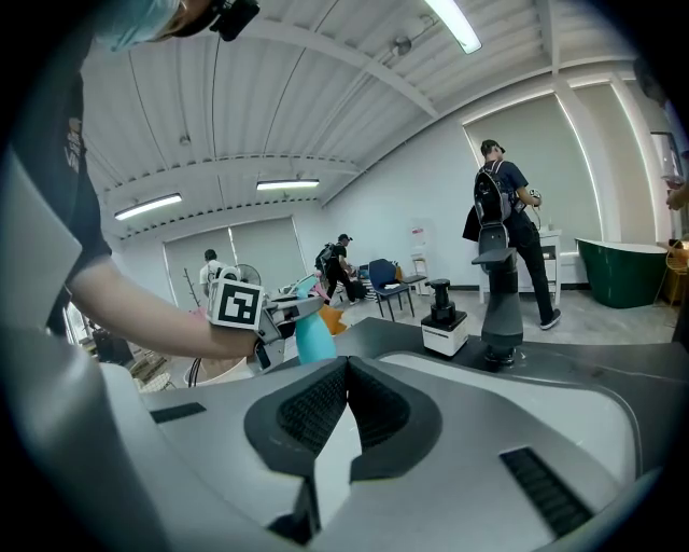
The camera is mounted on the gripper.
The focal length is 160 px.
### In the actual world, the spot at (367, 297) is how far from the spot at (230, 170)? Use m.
approx. 3.32 m

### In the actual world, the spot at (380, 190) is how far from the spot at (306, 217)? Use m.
approx. 2.39 m

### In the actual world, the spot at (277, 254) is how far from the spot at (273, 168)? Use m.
approx. 2.41 m

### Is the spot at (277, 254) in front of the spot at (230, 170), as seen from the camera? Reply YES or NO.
NO

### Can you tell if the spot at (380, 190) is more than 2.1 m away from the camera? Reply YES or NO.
YES

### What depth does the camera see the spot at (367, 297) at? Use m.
approx. 3.36 m

